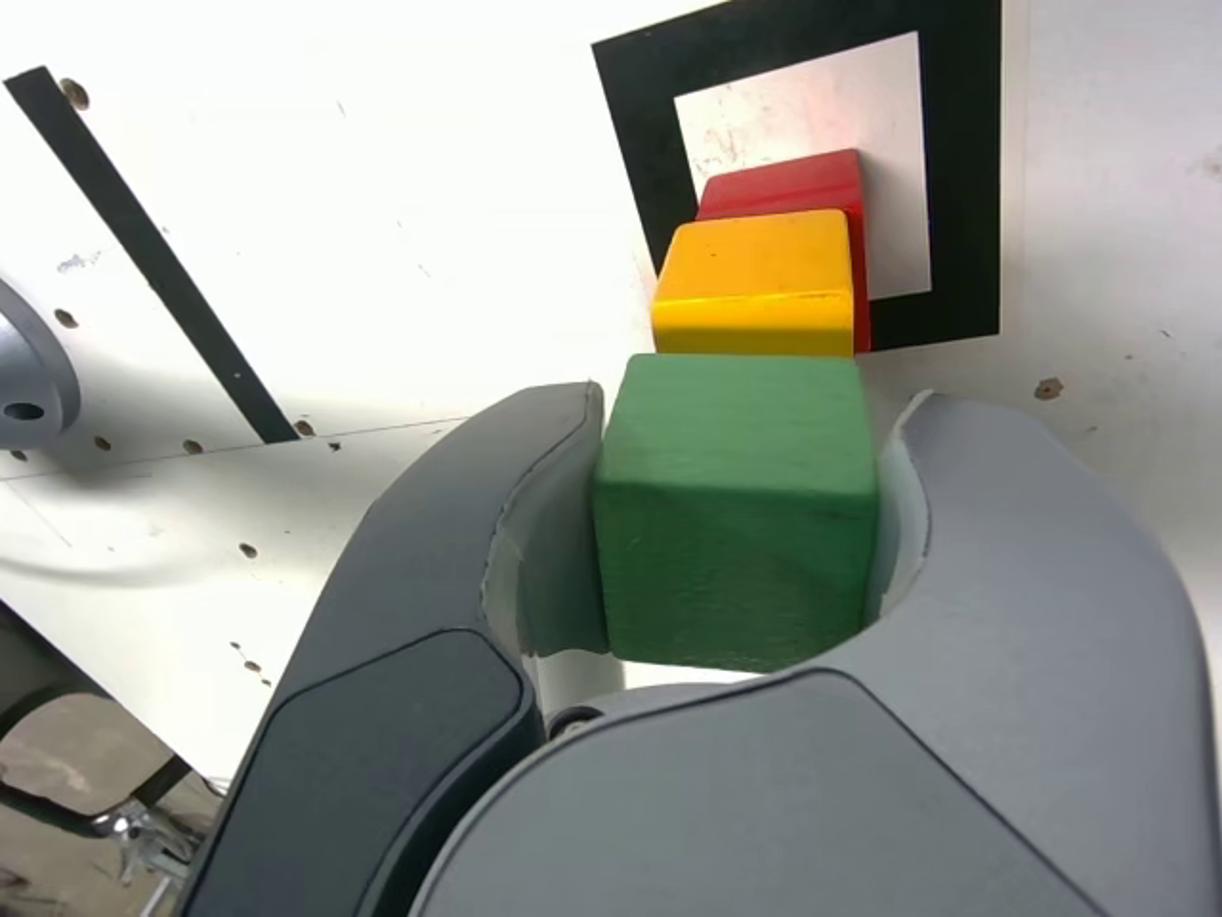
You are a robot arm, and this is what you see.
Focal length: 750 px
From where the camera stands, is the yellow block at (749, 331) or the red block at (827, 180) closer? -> yellow block
